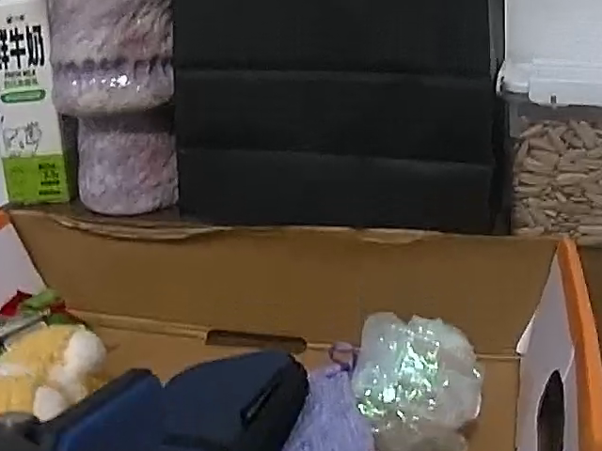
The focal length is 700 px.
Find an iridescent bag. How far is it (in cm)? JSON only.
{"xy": [418, 401], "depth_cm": 26.6}
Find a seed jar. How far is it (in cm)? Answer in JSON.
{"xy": [573, 162], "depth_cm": 49.1}
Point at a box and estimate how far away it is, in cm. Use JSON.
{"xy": [582, 331], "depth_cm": 24.9}
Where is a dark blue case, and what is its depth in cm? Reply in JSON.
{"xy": [225, 434], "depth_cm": 23.5}
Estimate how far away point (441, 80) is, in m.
0.49
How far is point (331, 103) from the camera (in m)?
0.52
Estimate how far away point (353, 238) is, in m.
0.35
